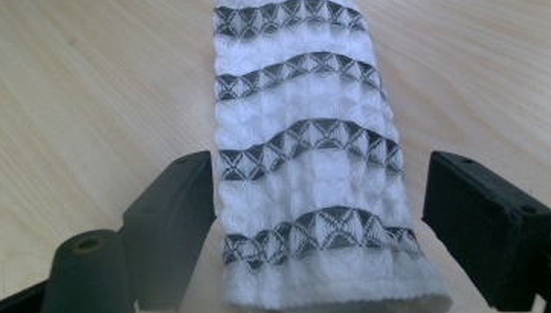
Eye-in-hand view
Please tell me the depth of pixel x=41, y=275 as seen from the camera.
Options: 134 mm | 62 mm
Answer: 134 mm
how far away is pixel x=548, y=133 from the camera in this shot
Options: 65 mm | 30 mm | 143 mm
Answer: 143 mm
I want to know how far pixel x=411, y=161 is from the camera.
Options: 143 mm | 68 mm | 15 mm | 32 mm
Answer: 143 mm
